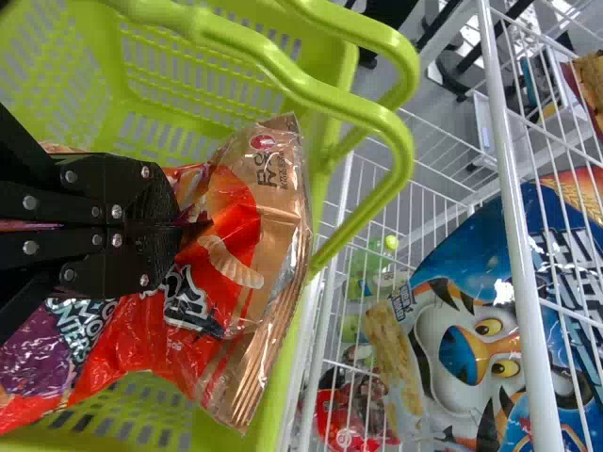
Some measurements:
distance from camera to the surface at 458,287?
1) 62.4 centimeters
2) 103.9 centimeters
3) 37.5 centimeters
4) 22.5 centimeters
3

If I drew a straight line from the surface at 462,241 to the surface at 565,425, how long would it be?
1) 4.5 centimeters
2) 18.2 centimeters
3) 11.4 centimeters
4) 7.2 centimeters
2

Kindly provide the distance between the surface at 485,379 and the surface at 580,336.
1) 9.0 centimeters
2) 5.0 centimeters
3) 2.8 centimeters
1

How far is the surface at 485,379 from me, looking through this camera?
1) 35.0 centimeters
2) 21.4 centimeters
1

